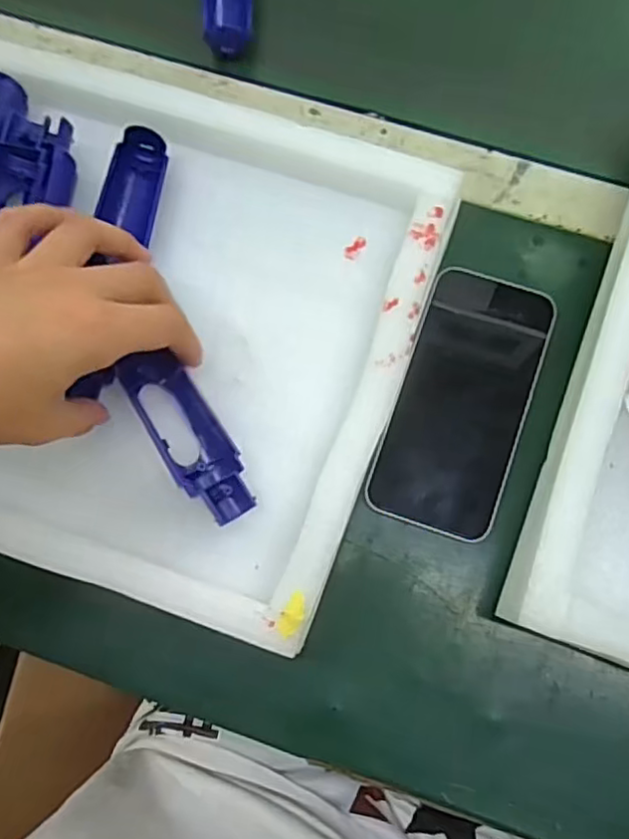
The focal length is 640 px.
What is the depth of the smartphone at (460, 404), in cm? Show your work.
Edge pixels: (498, 281), (421, 528)
Real size across the line of sight ≈ 15.4 cm
Size in pixels = sqrt((498 - 421)^2 + (528 - 281)^2) = 259 px
Distance from the camera = focal length * real size / size in pixels = 640 * 15.4 / 259 = 38.1 cm
